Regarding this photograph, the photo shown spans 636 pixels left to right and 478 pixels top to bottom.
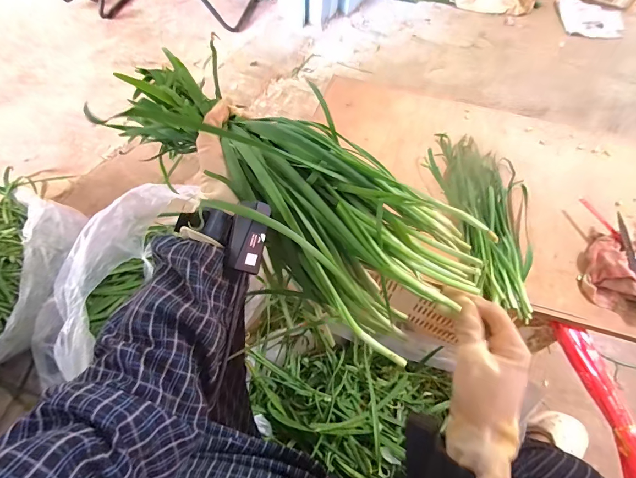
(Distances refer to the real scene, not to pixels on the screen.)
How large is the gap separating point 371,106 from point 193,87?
1.999 feet

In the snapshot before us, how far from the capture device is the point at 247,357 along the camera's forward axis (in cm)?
72.2

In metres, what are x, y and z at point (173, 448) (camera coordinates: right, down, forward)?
(-0.116, 0.167, 0.263)

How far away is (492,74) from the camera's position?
1632 mm

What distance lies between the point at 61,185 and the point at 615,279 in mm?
1496

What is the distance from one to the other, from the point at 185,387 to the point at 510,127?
0.943m

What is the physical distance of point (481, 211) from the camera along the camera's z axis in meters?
0.663

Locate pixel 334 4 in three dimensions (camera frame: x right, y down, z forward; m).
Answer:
(0.088, -1.266, 1.778)

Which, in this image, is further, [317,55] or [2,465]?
[317,55]

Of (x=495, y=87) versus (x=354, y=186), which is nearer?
(x=354, y=186)

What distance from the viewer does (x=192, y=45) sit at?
1.648m

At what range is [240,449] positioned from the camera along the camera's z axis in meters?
0.405

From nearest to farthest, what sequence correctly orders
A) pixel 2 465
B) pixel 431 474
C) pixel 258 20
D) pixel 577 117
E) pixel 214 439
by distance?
pixel 2 465
pixel 431 474
pixel 214 439
pixel 577 117
pixel 258 20

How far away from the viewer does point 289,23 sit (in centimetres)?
177.3

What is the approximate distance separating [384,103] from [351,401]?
0.729 metres

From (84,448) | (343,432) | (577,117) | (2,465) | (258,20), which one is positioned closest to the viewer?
(2,465)

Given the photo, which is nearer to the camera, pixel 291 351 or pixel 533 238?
pixel 533 238

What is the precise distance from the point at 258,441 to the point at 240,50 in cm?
168.5

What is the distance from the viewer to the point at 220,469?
0.365 metres

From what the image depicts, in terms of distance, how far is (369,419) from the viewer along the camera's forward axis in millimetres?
608

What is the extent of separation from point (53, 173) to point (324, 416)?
118.7cm

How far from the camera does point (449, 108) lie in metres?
0.894

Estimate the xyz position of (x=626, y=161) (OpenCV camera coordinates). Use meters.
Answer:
(0.759, -0.190, 0.810)
